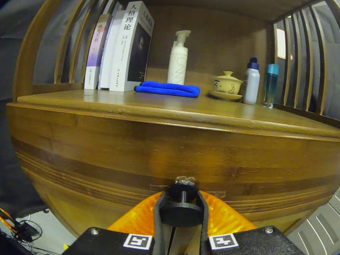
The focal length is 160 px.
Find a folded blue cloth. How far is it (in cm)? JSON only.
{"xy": [168, 88], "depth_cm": 32.6}
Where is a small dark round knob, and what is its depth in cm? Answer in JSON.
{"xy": [181, 207], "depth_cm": 11.2}
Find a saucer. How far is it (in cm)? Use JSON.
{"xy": [225, 96], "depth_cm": 35.7}
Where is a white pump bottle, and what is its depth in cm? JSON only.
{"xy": [178, 59], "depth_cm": 34.5}
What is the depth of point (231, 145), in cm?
14.1
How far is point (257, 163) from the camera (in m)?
0.14
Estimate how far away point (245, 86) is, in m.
0.36
